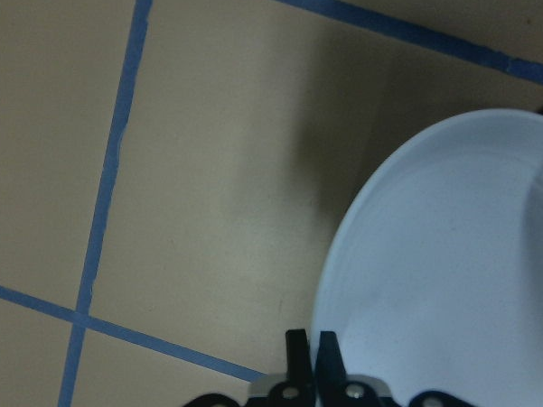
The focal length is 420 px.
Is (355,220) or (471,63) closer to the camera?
(355,220)

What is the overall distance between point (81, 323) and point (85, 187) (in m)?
0.096

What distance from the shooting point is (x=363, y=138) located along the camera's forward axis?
0.241 metres

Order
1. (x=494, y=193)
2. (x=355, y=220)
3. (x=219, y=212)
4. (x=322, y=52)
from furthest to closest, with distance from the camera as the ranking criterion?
(x=219, y=212), (x=322, y=52), (x=494, y=193), (x=355, y=220)

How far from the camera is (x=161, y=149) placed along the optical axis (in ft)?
0.843

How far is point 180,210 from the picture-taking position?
26.3 centimetres

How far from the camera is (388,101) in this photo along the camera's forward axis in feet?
0.771

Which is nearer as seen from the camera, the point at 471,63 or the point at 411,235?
the point at 411,235

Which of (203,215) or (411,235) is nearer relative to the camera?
(411,235)

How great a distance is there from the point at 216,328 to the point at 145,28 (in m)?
0.191

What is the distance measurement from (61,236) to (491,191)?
0.851 feet

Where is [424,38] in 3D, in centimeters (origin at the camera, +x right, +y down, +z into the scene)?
(8.3, -9.0, 22.6)

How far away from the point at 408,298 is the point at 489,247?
0.172 ft

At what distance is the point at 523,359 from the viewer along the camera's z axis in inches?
8.35

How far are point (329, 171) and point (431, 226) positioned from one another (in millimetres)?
69

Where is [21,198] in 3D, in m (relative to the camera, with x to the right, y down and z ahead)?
(-0.163, -0.003, 0.275)

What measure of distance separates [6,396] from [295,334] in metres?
0.274

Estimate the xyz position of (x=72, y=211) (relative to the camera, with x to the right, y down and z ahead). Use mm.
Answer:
(-128, 5, 272)

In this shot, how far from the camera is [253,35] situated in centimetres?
23.7

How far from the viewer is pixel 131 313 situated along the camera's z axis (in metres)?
0.283

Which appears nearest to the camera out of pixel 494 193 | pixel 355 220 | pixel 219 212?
pixel 355 220

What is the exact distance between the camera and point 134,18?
9.55 inches

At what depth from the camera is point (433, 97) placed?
23.1 cm
